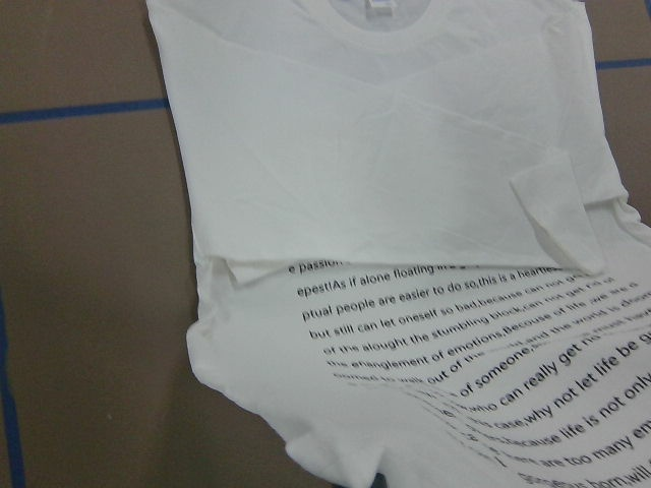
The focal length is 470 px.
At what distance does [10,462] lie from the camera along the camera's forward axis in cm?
37.6

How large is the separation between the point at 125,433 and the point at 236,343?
0.12 m

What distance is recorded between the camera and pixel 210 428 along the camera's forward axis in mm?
413

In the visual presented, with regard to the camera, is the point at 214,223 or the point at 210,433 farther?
the point at 214,223

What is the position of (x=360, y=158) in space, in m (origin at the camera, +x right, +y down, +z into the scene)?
(0.036, -0.092, 0.488)

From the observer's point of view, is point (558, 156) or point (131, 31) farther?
point (558, 156)

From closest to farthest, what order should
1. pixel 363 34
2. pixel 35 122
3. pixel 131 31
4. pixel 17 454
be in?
pixel 17 454, pixel 35 122, pixel 131 31, pixel 363 34

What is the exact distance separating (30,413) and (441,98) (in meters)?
0.50

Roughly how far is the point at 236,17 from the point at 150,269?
0.898ft

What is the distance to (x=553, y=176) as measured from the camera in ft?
1.75

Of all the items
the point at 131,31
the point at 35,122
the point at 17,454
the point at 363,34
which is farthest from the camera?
the point at 363,34

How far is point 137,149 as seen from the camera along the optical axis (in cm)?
44.3

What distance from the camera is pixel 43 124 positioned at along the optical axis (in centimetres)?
42.9

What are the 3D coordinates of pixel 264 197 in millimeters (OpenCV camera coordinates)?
(-59, -48, 459)

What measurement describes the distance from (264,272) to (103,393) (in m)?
0.17

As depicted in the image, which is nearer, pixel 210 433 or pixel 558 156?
pixel 210 433

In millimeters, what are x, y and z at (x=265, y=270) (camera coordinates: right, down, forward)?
(-57, 23, 446)

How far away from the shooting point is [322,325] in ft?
1.46

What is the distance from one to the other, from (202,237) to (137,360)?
0.399 ft

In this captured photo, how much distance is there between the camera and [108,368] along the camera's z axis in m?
0.41

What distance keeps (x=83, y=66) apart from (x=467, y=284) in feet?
1.41

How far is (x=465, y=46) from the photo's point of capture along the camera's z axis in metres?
0.54

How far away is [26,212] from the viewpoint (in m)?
0.41
